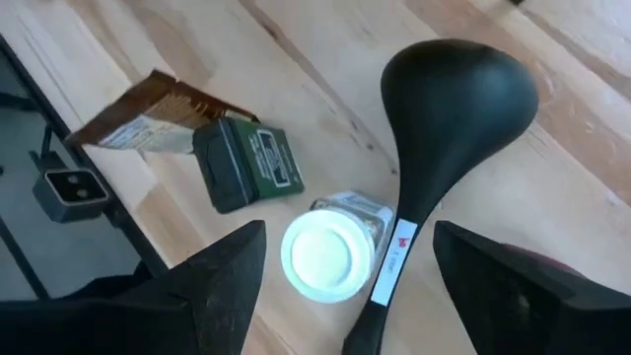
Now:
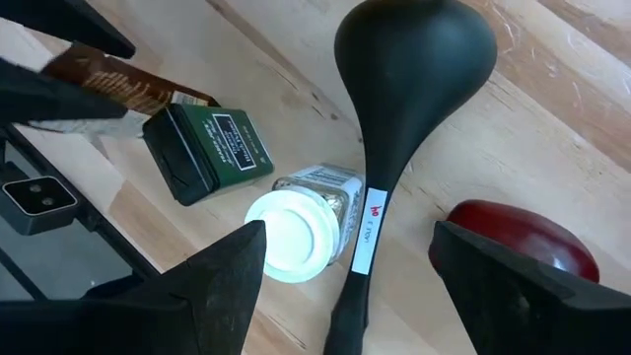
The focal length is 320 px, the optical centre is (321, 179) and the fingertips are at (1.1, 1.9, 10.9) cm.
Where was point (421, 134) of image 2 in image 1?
[458, 173]
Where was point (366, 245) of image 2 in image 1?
[389, 275]
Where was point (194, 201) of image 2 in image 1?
[230, 210]
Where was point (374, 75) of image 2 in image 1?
[418, 112]
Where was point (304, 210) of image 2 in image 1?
[346, 231]
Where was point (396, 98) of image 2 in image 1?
[437, 135]
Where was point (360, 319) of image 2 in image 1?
[373, 350]
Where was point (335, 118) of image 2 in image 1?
[371, 148]
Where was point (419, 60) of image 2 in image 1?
[463, 103]
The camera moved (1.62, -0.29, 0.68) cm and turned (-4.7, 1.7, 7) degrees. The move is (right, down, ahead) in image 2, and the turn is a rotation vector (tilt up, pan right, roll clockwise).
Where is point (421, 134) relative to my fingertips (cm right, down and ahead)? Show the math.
Match in image 1: (458, 173)
Lens distortion: small
Corrected for the turn = (458, 173) rotated by (4.7, -1.7, -7) degrees = (445, 131)
Disparity in x = 445 - 421 = 24 px
Pixels from centre = 445 - 321 = 124 px
Depth = (focal length * move right - pixels from centre * move ahead) / disparity = (320 * 1.62 - 124 * 0.68) / 24 = (518.4 - 84.32) / 24 = 434.08 / 24 = 18.1 cm
Right of the camera = (x - centre x) * depth / focal length = (421 - 321) * 18.1 / 320 = 5.7 cm
Down from the camera = (y - centre y) * depth / focal length = (134 - 179) * 18.1 / 320 = -2.5 cm
Offset = (right, down, depth) - fingertips = (5.7, -2.5, 18.1) - (1.1, 1.9, 10.9) = (4.6, -4.4, 7.2) cm
Between the fingers? no
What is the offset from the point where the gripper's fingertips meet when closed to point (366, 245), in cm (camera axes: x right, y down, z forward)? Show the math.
Match in image 1: (389, 275)
Lens distortion: small
Corrected for the turn = (389, 275) rotated by (4.7, -1.7, -7) degrees = (387, 238)
Disparity in x = 387 - 366 = 21 px
Pixels from centre = 387 - 321 = 66 px
Depth = (focal length * move right - pixels from centre * move ahead) / disparity = (320 * 1.62 - 66 * 0.68) / 21 = (518.4 - 44.88) / 21 = 473.52 / 21 = 22.5 cm
Right of the camera = (x - centre x) * depth / focal length = (366 - 321) * 22.5 / 320 = 3.2 cm
Down from the camera = (y - centre y) * depth / focal length = (245 - 179) * 22.5 / 320 = 4.6 cm
Offset = (right, down, depth) - fingertips = (3.2, 4.6, 22.5) - (1.1, 1.9, 10.9) = (2.1, 2.7, 11.6) cm
Between the fingers? no
